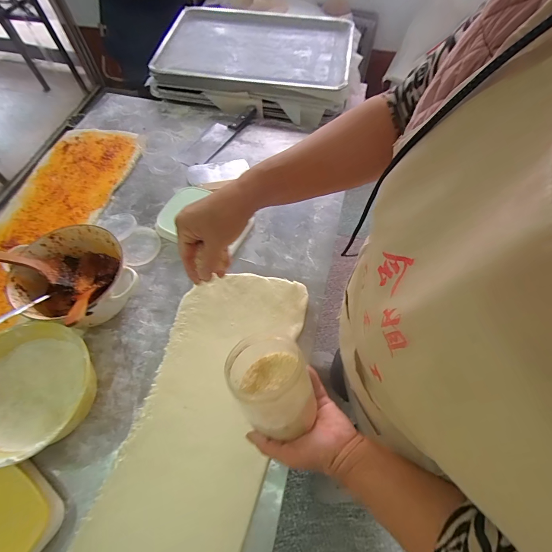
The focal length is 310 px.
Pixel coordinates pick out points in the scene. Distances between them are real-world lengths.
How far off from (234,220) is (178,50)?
93.4 centimetres

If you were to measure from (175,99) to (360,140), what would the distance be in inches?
32.66

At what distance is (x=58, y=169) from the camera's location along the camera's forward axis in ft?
2.658

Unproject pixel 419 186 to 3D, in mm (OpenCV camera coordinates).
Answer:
(102, -63, 223)

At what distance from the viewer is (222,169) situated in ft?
2.691

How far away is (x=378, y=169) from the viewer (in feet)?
1.288

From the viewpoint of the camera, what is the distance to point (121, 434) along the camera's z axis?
0.517 meters

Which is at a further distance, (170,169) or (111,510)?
(170,169)

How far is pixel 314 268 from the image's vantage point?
0.675m

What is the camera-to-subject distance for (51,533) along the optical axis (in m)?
0.448

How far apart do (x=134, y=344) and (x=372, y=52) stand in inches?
77.71

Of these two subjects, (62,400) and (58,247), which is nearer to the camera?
(62,400)

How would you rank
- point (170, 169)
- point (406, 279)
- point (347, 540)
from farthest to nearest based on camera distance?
point (347, 540), point (170, 169), point (406, 279)

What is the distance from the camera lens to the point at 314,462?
0.374 metres

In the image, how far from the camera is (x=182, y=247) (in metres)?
0.391

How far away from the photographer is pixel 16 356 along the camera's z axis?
531mm

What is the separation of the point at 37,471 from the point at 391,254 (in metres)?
0.606

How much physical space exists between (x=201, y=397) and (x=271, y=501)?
0.191 m

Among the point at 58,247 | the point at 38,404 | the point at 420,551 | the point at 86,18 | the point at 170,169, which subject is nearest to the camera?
the point at 420,551

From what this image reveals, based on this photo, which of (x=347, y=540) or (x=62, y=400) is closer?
(x=62, y=400)

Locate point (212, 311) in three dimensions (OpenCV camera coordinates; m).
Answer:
(-0.125, 0.071, 0.620)

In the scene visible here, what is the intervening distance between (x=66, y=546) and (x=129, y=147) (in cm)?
84.8

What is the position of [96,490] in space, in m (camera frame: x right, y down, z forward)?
(-0.272, 0.327, 0.476)
